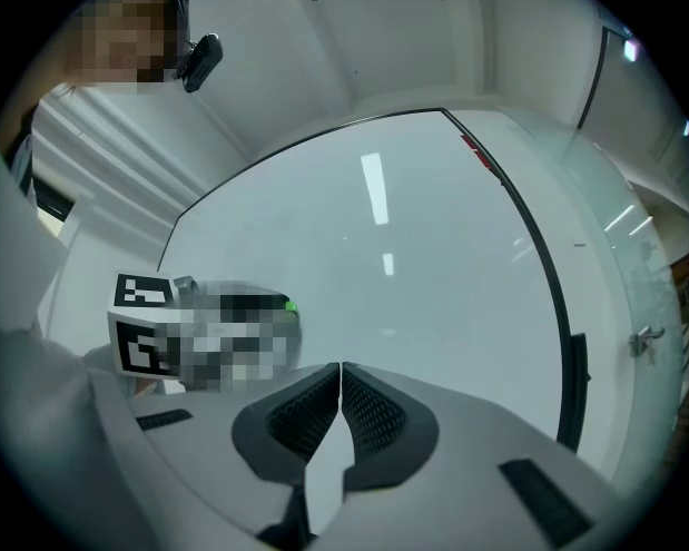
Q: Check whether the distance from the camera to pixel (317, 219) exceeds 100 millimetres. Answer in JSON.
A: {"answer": true}
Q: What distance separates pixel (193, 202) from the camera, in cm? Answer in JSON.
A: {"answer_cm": 90.0}
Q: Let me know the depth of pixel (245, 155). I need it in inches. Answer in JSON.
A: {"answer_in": 66.4}
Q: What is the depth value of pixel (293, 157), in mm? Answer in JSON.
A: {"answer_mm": 406}
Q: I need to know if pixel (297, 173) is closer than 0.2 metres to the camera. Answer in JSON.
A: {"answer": false}
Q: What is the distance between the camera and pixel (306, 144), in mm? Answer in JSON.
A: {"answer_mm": 417}
